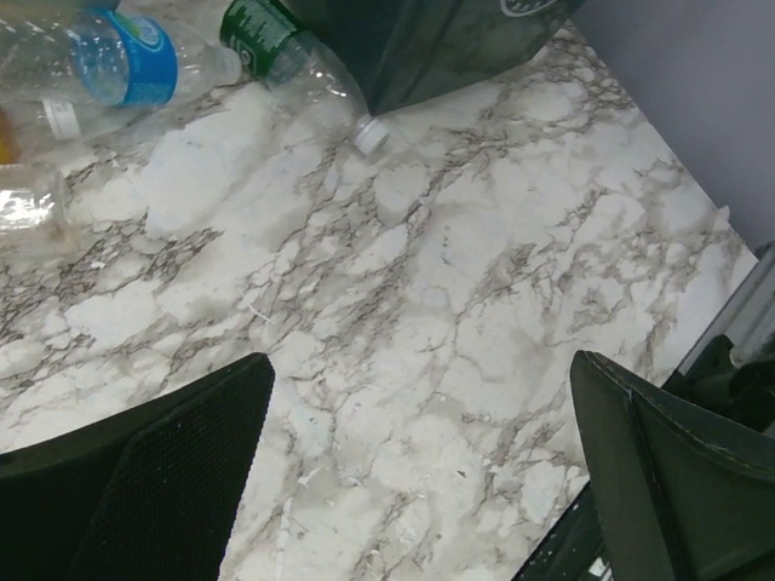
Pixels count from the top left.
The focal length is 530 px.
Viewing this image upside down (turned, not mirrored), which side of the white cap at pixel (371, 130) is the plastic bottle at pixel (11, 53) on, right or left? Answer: Right
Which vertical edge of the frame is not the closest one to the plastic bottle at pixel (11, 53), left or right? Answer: Right
